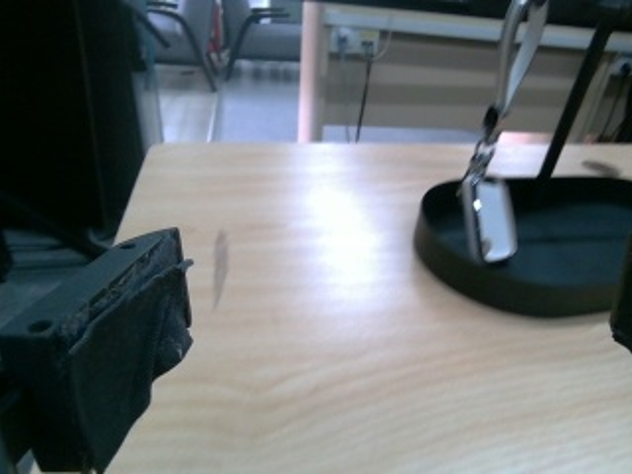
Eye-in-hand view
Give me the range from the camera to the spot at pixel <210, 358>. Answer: about 0.24 meters
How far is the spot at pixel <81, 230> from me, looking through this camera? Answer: about 1.33 meters
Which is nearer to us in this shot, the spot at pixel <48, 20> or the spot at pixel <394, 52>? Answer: the spot at pixel <48, 20>
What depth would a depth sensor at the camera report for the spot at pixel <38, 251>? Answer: about 1.40 meters
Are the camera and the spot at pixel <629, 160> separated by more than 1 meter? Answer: nope
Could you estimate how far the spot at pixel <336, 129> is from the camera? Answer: about 1.72 meters
